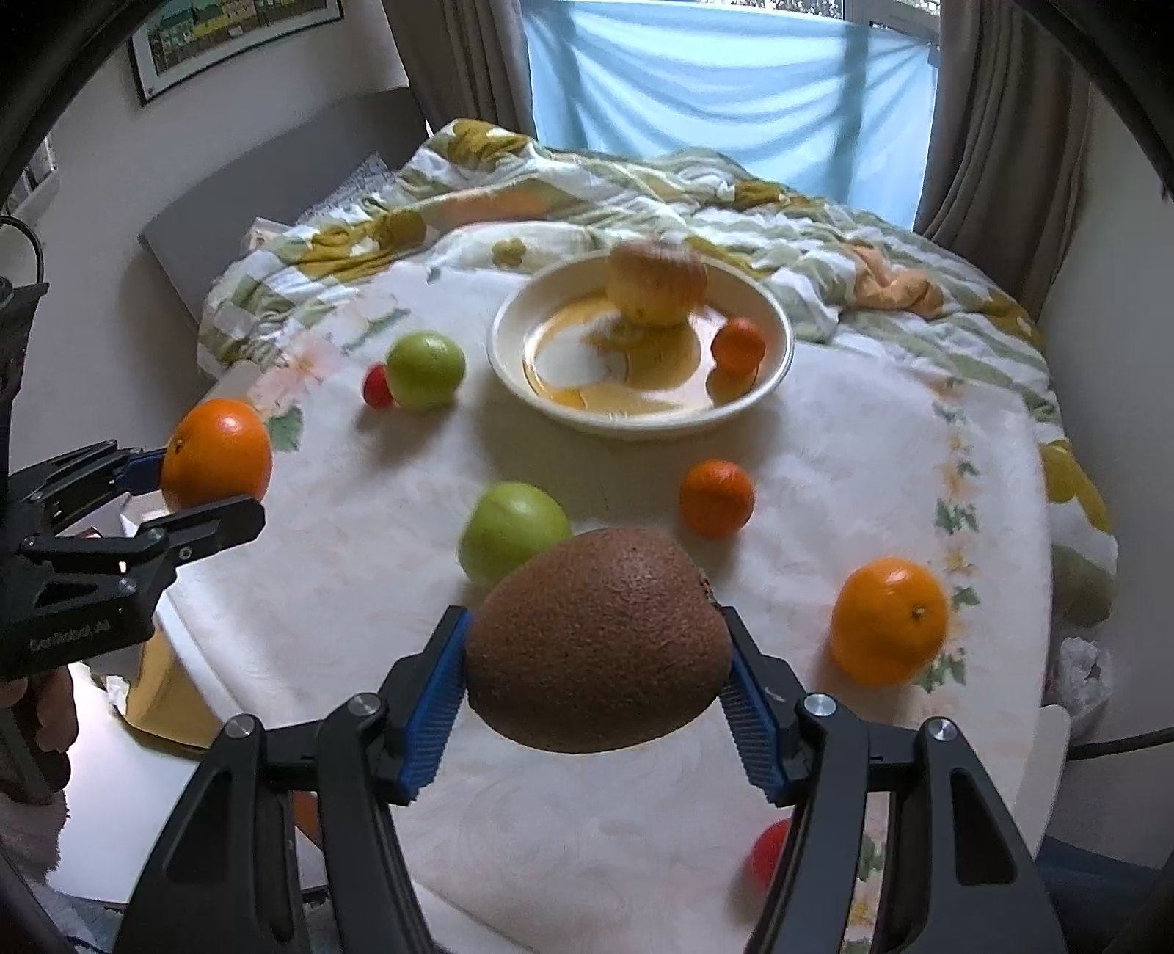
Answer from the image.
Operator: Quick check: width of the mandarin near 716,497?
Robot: Roughly 1.5 inches.
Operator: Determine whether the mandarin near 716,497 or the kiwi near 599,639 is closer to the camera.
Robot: The kiwi, by the look of it.
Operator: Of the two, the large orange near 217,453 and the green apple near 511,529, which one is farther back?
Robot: The green apple is more distant.
